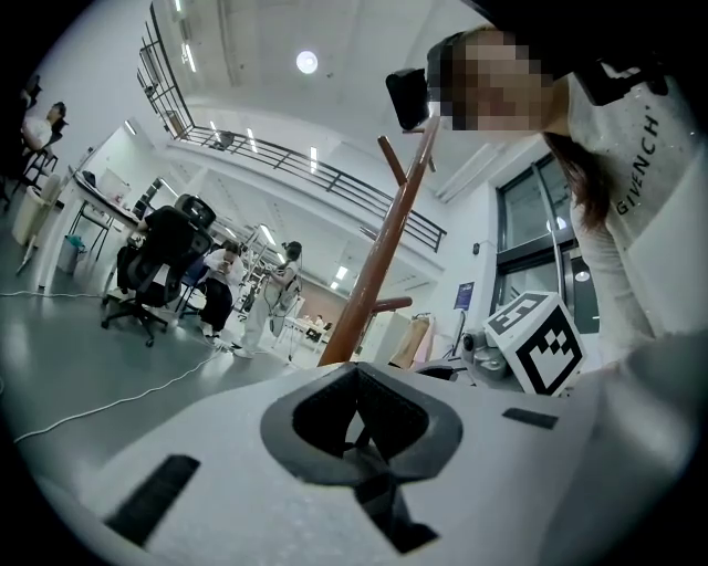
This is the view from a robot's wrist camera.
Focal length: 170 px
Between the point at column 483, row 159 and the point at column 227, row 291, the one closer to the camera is the point at column 227, row 291.
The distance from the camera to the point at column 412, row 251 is 2.98 m.
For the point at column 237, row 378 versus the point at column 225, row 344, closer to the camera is the point at column 237, row 378.
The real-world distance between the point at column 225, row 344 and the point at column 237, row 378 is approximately 0.61 m.
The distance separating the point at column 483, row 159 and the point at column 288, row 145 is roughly 5.46 m.
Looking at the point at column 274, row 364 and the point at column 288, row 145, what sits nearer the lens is the point at column 274, row 364.
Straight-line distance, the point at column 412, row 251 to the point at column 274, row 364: 2.95 m.
